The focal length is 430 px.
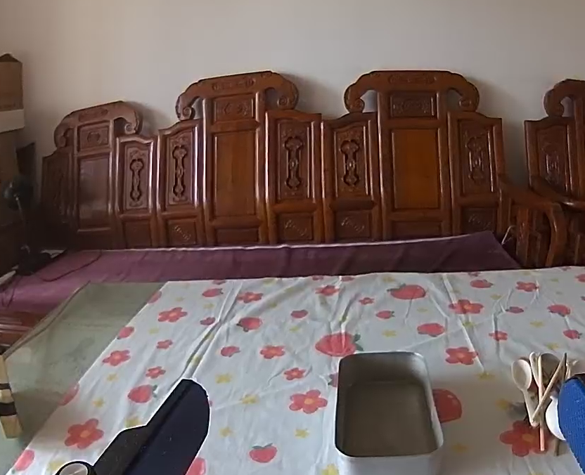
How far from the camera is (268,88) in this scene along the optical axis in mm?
1651

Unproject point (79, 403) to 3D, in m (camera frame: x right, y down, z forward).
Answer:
(-0.365, 0.260, 0.616)

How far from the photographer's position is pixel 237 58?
1676mm

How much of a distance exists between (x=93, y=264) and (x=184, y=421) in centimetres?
173.4

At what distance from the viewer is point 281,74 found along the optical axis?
5.449 ft

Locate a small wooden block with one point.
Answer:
(2, 394)

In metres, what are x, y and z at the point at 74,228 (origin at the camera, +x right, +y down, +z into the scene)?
(-1.046, -0.052, 1.878)

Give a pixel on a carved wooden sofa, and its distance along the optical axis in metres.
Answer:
(314, 204), 1.652 metres

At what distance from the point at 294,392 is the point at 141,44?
5.592ft

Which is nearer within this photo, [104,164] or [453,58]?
[453,58]

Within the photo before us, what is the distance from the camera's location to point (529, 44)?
142.9 cm

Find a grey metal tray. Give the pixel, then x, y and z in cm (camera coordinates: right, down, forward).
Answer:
(389,431), at (11.7, 24.9, 50.7)

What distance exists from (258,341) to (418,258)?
765mm

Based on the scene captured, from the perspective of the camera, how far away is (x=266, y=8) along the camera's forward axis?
62.90 inches

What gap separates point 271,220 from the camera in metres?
1.69

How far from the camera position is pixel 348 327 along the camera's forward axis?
2.563ft

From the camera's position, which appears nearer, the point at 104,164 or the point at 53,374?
the point at 53,374

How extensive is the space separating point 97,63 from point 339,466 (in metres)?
1.99

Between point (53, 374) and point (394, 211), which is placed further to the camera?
point (394, 211)

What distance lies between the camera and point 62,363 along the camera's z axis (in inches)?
29.06
